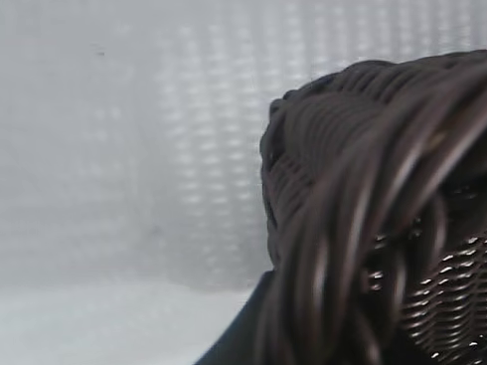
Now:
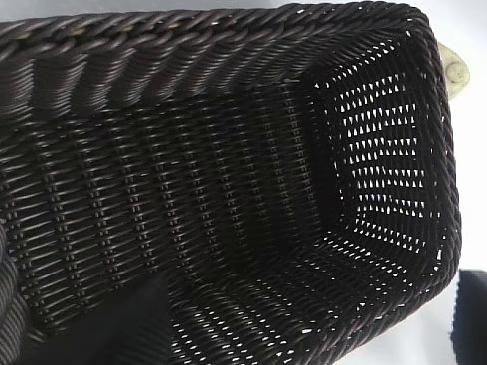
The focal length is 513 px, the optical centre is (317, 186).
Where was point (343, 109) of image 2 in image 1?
out of view
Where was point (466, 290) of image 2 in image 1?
on the gripper
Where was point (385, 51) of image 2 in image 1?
out of view
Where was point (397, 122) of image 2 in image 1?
out of view
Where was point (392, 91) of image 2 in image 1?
out of view
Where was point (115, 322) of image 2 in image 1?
on the gripper
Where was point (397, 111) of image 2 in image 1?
out of view
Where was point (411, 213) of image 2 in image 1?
out of view
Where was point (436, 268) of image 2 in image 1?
out of view
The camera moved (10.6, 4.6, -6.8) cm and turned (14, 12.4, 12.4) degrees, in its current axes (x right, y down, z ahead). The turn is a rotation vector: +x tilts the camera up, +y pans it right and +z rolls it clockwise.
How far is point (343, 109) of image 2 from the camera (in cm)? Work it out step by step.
In image 1: out of view, so can't triangulate
Estimated depth ≈ 38.2 cm
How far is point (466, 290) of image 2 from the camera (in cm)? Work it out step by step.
In image 1: it moves with the camera, so can't triangulate
Estimated depth ≈ 11.5 cm
